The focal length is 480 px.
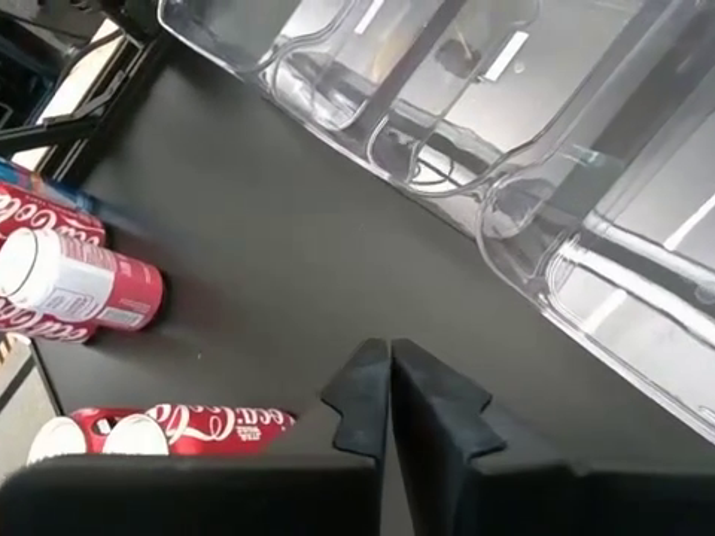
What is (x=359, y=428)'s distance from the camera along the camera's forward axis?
65 mm

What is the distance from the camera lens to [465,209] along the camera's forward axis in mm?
339

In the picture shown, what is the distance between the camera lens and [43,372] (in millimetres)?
519

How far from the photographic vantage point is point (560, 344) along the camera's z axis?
0.284 metres

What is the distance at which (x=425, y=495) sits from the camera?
3.08 inches

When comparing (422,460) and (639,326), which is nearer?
(422,460)

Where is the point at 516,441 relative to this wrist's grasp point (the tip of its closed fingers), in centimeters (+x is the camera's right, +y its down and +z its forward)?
(1.3, 0.3, -4.6)

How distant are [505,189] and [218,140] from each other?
11.65 inches

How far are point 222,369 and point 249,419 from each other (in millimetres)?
107

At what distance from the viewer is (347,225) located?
1.245 ft

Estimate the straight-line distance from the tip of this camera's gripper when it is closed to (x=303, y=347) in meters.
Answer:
0.266

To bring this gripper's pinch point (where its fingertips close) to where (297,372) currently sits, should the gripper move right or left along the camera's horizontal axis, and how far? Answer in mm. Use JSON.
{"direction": "left", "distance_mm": 53}

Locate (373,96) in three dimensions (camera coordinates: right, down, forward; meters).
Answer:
(0.013, -0.144, 0.406)

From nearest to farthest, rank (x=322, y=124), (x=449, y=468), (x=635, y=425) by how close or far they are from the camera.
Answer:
(x=449, y=468) < (x=635, y=425) < (x=322, y=124)

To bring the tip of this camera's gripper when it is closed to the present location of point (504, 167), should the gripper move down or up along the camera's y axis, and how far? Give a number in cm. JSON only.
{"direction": "up", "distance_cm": 8.9}

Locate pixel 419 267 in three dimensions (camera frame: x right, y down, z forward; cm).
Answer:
(4.3, -0.1, 34.0)

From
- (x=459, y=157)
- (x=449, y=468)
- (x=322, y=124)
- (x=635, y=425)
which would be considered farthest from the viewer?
(x=322, y=124)

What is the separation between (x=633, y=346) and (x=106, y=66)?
638mm

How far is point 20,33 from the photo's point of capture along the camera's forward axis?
7.890 feet

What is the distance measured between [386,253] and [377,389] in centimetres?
27.9

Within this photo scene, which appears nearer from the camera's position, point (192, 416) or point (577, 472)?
point (577, 472)

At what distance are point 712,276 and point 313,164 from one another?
28.9 cm

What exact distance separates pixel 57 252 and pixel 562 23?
1.341 feet

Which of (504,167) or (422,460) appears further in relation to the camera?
(504,167)

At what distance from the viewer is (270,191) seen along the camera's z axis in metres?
0.430

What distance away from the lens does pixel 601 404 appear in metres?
0.266

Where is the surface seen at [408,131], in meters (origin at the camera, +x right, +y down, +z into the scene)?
(0.040, -0.106, 0.378)
